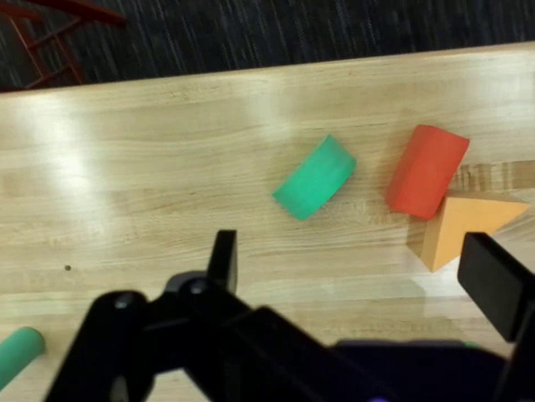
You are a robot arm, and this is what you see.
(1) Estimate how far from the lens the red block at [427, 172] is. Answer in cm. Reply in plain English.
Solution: The distance between the lens and the red block at [427, 172] is 34.8 cm.
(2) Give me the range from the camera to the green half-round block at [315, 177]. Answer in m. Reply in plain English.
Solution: Relative to the camera, the green half-round block at [315, 177] sits at a depth of 0.354 m.
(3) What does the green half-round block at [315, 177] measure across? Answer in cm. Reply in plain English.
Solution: To fit around the green half-round block at [315, 177], the fingers should spread 3.9 cm.
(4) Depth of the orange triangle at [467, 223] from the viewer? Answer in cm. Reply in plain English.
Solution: The camera is separated from the orange triangle at [467, 223] by 35.7 cm.
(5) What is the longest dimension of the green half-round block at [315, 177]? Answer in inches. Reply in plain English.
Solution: The overall length of the green half-round block at [315, 177] works out to 3.0 in.
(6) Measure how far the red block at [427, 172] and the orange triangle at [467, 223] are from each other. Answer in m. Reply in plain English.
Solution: The actual distance between the red block at [427, 172] and the orange triangle at [467, 223] is close to 0.058 m.
